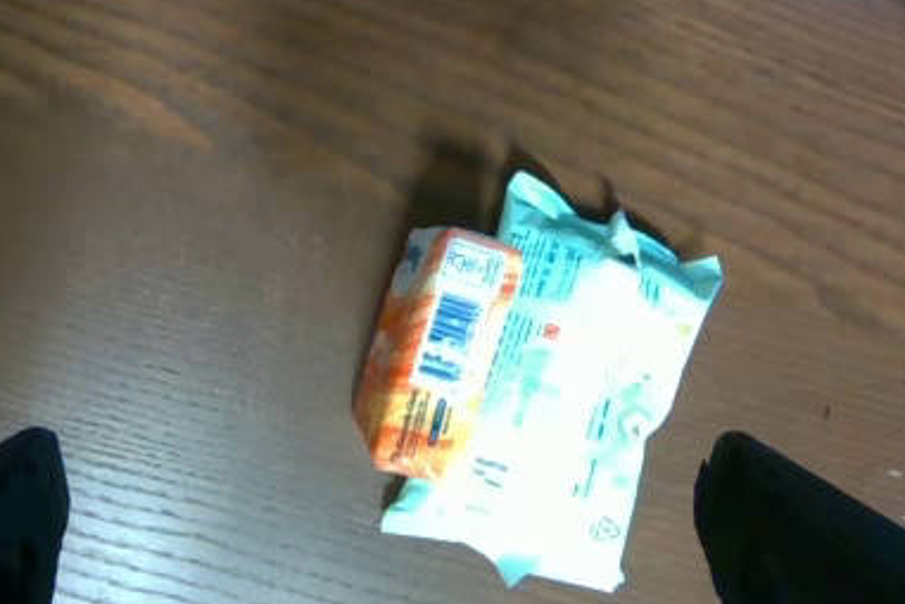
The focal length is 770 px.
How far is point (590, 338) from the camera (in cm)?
26.0
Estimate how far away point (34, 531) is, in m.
0.088
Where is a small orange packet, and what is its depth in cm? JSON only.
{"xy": [457, 274], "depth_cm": 23.1}
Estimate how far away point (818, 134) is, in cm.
30.6
